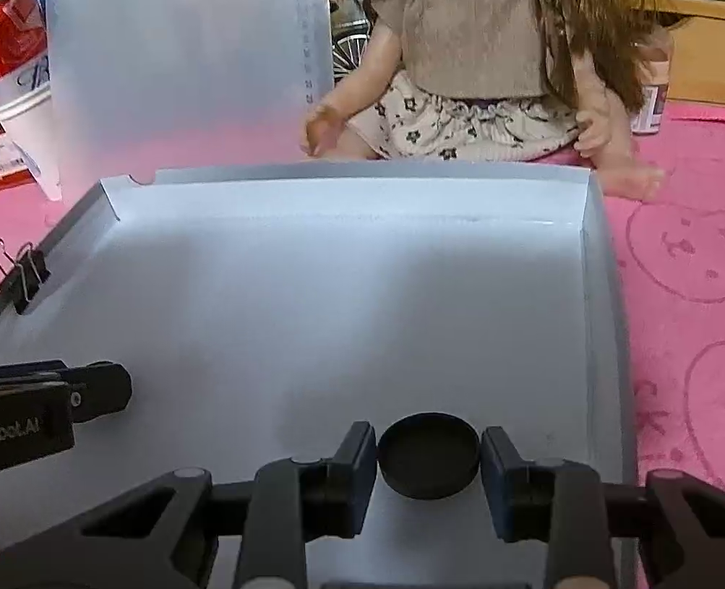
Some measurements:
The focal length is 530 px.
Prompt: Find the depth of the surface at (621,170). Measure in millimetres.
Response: It's 260 mm away.

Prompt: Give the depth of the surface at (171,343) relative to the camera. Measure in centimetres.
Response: Close to 24.1 cm.

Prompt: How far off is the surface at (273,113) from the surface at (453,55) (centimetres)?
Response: roughly 12.4 cm

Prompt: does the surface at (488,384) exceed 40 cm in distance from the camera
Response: No.

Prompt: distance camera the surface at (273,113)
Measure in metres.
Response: It's 0.342 m away.

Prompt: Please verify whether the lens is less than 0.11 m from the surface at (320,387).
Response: No.

